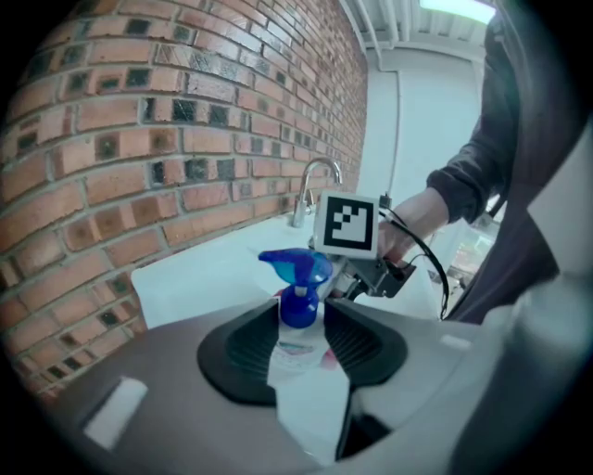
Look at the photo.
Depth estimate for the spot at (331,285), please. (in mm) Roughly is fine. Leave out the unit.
147
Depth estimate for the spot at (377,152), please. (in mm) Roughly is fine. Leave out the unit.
1326
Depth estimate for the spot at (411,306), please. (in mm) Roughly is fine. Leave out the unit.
260
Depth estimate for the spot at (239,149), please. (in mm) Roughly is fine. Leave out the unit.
305
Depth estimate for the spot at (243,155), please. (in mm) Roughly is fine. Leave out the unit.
320
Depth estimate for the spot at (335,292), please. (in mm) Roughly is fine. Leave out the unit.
148
